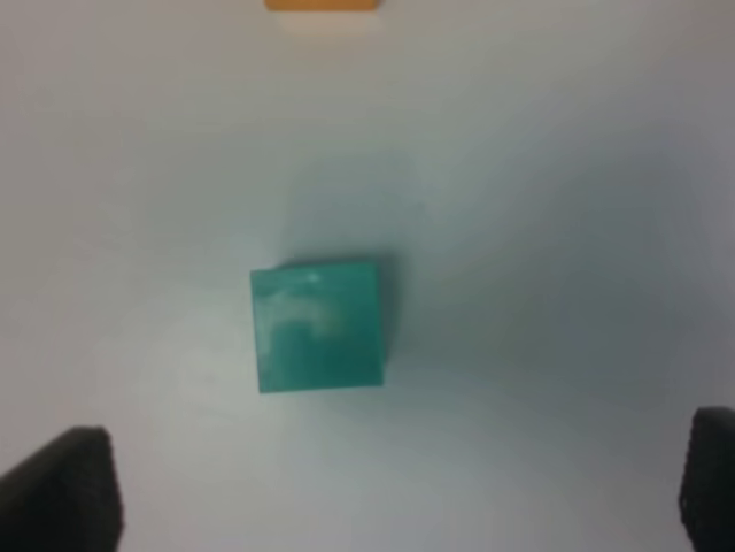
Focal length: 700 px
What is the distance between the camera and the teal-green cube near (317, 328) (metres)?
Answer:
0.223 metres
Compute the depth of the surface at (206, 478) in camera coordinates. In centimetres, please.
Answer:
26.3 centimetres
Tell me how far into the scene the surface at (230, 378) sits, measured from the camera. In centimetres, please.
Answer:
26.4 centimetres
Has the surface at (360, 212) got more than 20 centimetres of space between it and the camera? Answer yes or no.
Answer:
yes
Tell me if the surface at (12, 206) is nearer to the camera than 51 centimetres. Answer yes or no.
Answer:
yes
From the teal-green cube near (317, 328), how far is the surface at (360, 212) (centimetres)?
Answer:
6.0 centimetres
